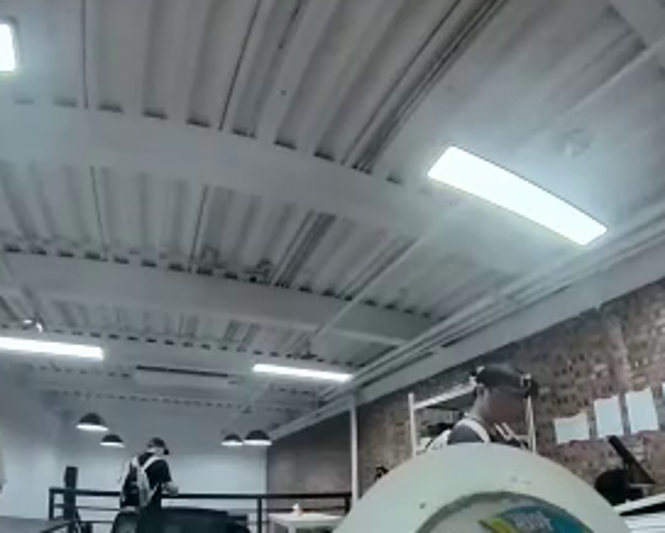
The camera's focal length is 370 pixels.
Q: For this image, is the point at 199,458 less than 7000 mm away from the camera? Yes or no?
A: Yes
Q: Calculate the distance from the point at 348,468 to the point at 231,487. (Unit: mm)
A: 1739 mm
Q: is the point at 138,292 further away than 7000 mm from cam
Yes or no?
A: No
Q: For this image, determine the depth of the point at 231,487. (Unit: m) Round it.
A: 4.37 m
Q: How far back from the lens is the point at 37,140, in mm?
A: 1638 mm
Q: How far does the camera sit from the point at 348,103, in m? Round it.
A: 2.03 m
